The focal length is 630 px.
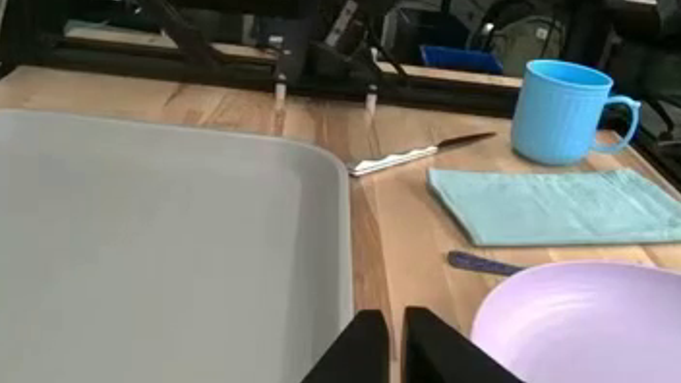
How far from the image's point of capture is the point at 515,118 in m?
0.677

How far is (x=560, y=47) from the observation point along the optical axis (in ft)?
10.263

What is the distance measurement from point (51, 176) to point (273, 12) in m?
0.638

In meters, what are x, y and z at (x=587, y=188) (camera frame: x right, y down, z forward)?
(0.236, -0.002, 0.607)

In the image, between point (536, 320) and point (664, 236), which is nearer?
point (536, 320)

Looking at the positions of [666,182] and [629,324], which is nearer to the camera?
[629,324]

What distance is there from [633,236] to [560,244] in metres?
0.071

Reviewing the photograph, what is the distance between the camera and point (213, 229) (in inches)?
18.30

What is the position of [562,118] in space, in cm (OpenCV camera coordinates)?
(22.0, -7.1, 63.4)

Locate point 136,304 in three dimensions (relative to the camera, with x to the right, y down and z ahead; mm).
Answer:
(-125, 70, 380)

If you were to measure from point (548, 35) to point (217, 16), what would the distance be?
2767 mm

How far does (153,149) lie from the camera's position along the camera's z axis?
56.1cm

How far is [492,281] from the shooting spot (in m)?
0.457

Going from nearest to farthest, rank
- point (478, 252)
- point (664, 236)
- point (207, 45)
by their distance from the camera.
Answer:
point (478, 252) → point (664, 236) → point (207, 45)

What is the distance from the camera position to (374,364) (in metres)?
0.080

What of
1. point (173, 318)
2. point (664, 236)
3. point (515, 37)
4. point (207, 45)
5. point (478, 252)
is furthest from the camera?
point (515, 37)

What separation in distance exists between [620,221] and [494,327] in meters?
0.249

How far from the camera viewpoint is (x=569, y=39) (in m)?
3.011

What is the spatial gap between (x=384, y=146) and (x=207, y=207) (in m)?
0.228

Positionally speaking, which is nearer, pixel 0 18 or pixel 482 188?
pixel 482 188

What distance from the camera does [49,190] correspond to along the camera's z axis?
19.10 inches

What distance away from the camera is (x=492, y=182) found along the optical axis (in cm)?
59.2

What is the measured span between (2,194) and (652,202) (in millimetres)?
562
